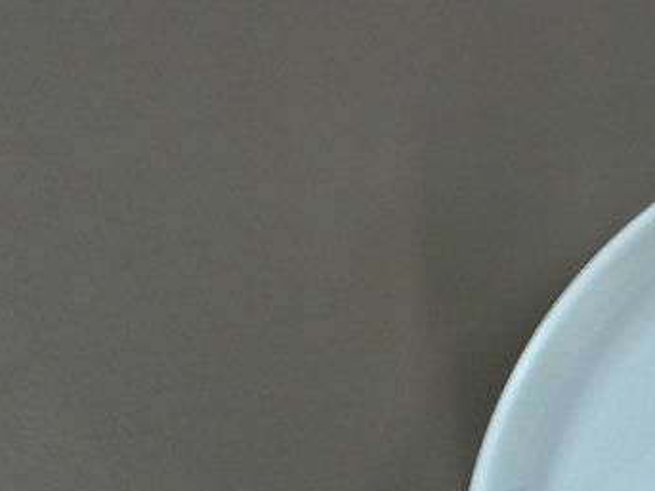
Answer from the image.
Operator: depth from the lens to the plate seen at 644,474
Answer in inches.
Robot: The camera is 6.7 in from the plate seen at 644,474.
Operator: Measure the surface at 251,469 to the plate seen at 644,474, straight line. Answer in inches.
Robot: Somewhere around 3.0 in.
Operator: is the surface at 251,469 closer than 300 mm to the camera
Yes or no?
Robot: Yes.
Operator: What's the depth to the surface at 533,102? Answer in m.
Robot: 0.168 m.
